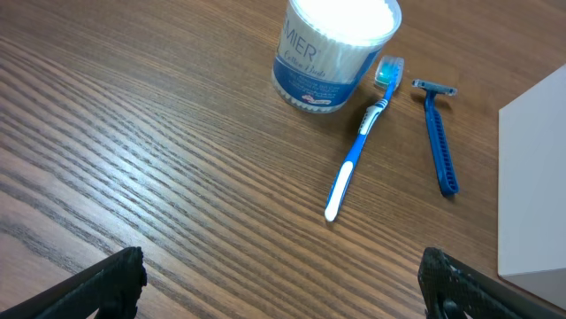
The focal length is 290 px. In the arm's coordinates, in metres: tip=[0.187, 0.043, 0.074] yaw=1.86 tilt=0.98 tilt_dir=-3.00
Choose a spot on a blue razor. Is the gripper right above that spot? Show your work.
Blue razor: pixel (435, 89)
Where the gripper would land: (249, 287)
Offset right in the picture ≈ 0.165 m
Offset up in the picture ≈ 0.175 m
Picture right, in the arm's axes = (cos(yaw), sin(yaw)) = (cos(1.86), sin(1.86)) = (-0.285, 0.958)
Picture up, in the arm's axes = (-sin(yaw), cos(yaw)) = (-0.958, -0.285)
Move = offset right × picture right + offset up × picture up = 0.165 × (-0.285, 0.958) + 0.175 × (-0.958, -0.285) = (-0.215, 0.108) m
Goal = tip + move = (0.187, 0.043) + (-0.215, 0.108) = (-0.028, 0.151) m
Distance to move = √((-0.215)² + 0.108²) = 0.241 m
Lined up (within 0.02 m)? 0.241 ≥ 0.02, so no
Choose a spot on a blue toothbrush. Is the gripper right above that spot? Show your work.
Blue toothbrush: pixel (390, 67)
Where the gripper would land: (249, 287)
Offset right in the picture ≈ 0.125 m
Offset up in the picture ≈ 0.200 m
Picture right, in the arm's axes = (cos(yaw), sin(yaw)) = (cos(1.86), sin(1.86)) = (-0.285, 0.958)
Picture up, in the arm's axes = (-sin(yaw), cos(yaw)) = (-0.958, -0.285)
Move = offset right × picture right + offset up × picture up = 0.125 × (-0.285, 0.958) + 0.200 × (-0.958, -0.285) = (-0.227, 0.063) m
Goal = tip + move = (0.187, 0.043) + (-0.227, 0.063) = (-0.040, 0.106) m
Distance to move = √((-0.227)² + 0.063²) = 0.236 m
Lined up (within 0.02 m)? 0.236 ≥ 0.02, so no
